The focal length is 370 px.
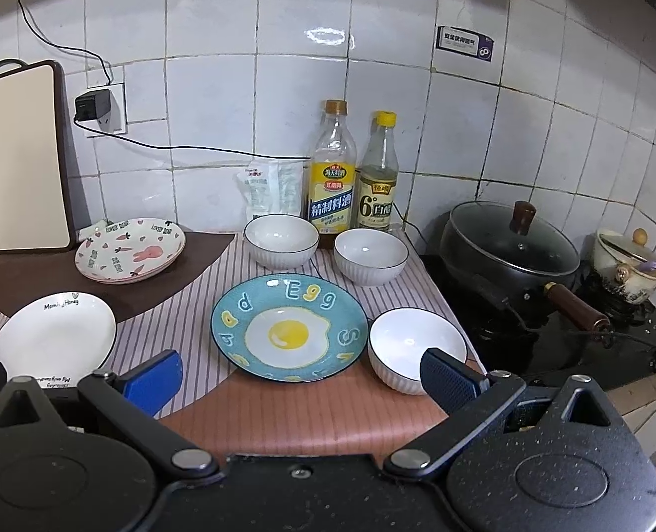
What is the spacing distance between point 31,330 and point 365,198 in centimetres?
58.5

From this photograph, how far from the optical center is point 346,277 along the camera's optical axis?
0.608 metres

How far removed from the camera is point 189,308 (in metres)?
0.505

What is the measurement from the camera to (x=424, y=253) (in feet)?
2.610

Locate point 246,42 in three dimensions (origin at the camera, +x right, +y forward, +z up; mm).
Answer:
(-125, 504, 360)

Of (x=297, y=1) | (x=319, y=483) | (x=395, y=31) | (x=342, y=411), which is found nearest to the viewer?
(x=319, y=483)

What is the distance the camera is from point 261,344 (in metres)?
0.458

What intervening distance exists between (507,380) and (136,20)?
66.0 centimetres

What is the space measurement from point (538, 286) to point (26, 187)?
0.899m

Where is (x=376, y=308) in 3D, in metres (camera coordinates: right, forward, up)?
(0.074, 0.557, -0.064)

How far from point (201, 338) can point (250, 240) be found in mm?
194

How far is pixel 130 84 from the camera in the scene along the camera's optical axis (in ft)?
1.657

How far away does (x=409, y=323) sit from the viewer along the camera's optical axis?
461 millimetres

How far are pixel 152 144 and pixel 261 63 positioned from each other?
238 mm

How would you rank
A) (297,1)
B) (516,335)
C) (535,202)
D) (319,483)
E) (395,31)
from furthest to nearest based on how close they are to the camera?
(535,202) > (516,335) > (395,31) > (297,1) > (319,483)

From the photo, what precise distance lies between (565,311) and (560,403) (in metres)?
0.424

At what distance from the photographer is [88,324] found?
42.9 cm

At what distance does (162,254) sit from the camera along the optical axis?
1.950 feet

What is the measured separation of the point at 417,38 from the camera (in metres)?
0.531

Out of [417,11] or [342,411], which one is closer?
[342,411]

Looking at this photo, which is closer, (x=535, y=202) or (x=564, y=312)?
(x=564, y=312)

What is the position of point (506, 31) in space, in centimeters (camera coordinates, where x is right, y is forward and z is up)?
(34.4, 52.6, 43.5)

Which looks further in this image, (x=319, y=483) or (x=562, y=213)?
(x=562, y=213)
